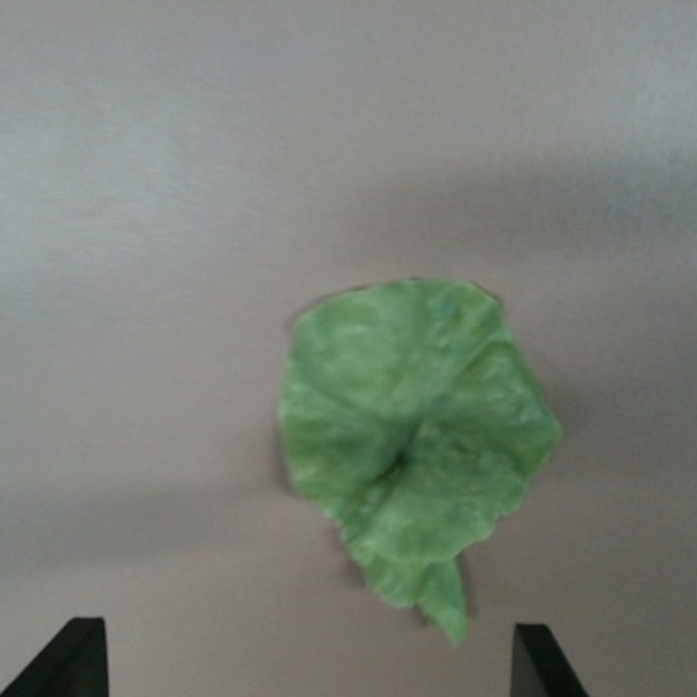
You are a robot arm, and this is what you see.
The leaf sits 0.269 m from the camera.
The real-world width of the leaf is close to 0.108 m.
